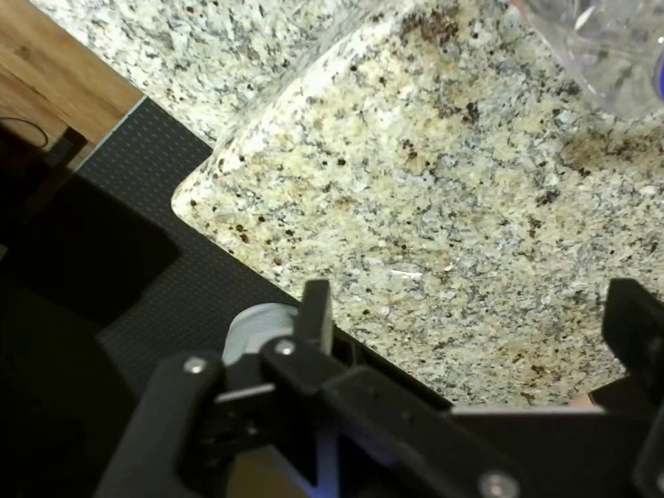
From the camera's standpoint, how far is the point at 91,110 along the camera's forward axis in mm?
1412

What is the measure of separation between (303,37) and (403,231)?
18.3cm

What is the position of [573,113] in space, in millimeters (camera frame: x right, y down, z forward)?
(170, -96, 344)

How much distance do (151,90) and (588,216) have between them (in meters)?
0.392

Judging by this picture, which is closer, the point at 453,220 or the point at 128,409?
the point at 453,220

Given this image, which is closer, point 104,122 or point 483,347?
point 483,347

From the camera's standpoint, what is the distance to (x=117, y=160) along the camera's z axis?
4.889ft

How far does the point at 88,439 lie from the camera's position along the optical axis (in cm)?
245.0

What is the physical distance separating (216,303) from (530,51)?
1.674m

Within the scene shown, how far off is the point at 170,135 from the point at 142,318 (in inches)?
30.97

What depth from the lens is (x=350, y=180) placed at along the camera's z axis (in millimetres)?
384

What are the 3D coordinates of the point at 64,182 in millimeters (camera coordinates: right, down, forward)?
(-769, -193, 1545)

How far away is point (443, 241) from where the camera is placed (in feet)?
1.389

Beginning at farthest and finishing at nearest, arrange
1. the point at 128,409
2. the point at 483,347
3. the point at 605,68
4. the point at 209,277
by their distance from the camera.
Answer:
the point at 128,409 → the point at 209,277 → the point at 483,347 → the point at 605,68

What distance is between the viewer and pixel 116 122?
4.706 ft

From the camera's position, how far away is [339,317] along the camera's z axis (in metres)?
0.487

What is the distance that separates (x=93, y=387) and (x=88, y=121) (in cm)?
123.7

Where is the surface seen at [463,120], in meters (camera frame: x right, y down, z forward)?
(0.092, -0.090, 0.349)

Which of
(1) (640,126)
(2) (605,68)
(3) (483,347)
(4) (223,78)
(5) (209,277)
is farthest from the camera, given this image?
(5) (209,277)

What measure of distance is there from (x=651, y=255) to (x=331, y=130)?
312mm

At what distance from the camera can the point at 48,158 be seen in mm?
1501

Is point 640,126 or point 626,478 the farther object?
point 640,126

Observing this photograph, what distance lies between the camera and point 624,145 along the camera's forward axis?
1.186ft
